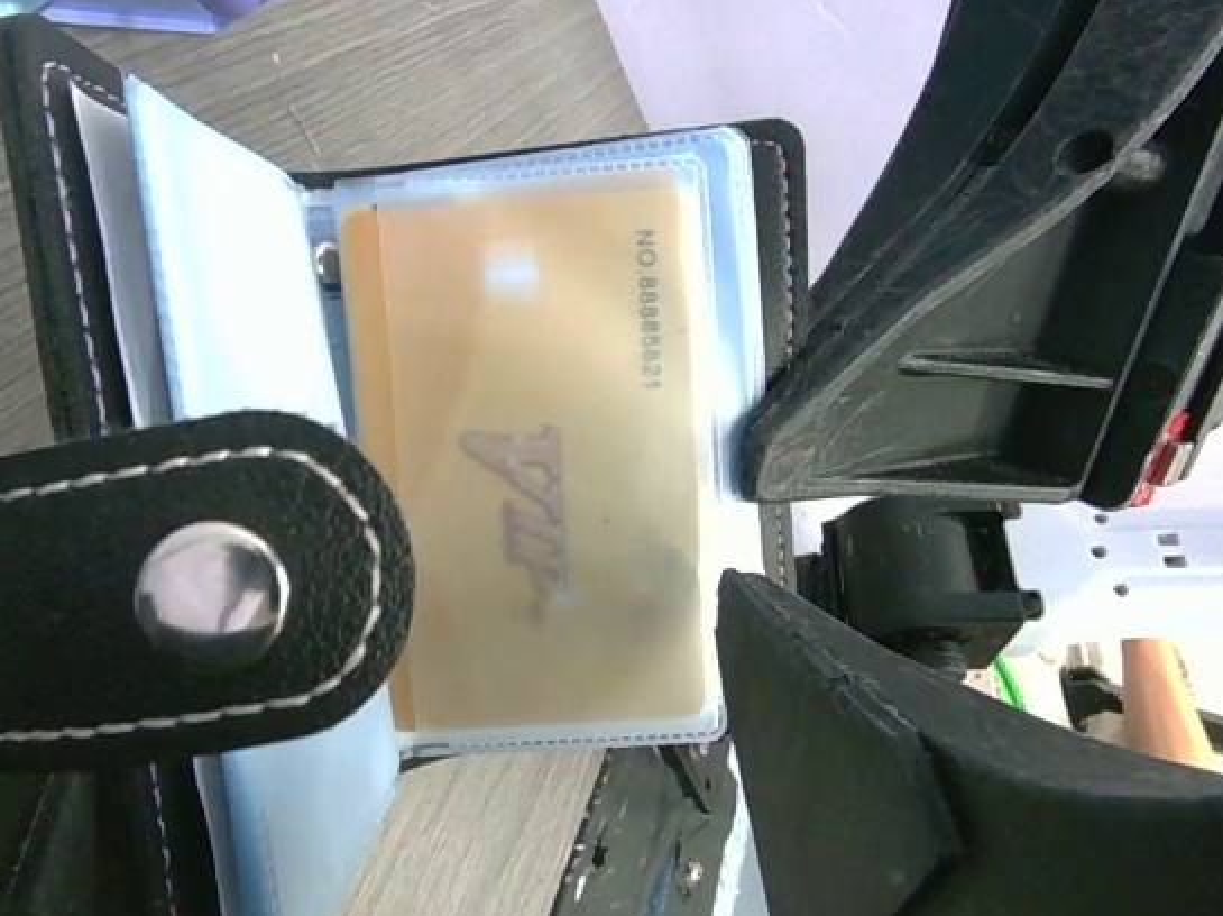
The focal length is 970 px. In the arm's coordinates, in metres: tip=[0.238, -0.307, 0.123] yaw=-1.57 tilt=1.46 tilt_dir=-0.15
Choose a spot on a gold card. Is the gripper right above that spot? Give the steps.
Gold card: pixel (526, 288)
Going straight down, the gripper lands at: (460, 591)
Error right in the image ≈ -0.016 m, after correcting for the viewing angle (in raw pixels, the point is right of the landing spot)
Error up in the image ≈ 0.038 m
Image right, in the arm's axes = (cos(yaw), sin(yaw)) = (cos(-1.57), sin(-1.57)) = (0.001, -1.000)
Image up, in the arm's axes = (-sin(yaw), cos(yaw)) = (1.000, 0.001)
Move = error right * image right + error up * image up = -0.016 * (0.001, -1.000) + 0.038 * (1.000, 0.001) = (0.038, 0.016) m
Goal = tip + move = (0.238, -0.307) + (0.038, 0.016) = (0.276, -0.291) m
Distance to move = sqrt(0.038^2 + 0.016^2) = 0.041 m
Lined up (within 0.02 m)? 0.041 >= 0.02, so no
